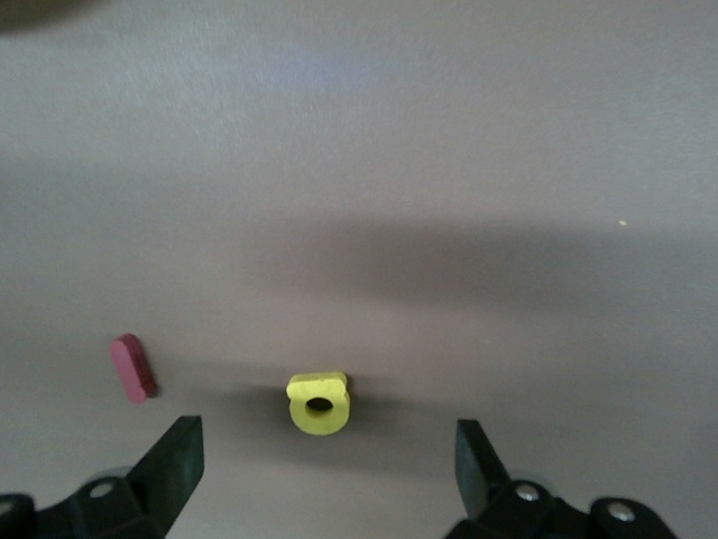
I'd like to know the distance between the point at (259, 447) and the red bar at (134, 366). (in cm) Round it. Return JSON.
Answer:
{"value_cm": 6}
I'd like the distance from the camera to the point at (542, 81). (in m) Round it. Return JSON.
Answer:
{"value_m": 0.15}
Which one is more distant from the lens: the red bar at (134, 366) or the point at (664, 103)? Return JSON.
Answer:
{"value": "red bar at (134, 366)"}
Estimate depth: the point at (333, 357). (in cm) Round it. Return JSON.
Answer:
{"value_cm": 18}
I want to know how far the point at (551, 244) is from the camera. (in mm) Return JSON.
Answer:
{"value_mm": 165}
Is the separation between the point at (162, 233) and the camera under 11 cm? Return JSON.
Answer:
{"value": false}
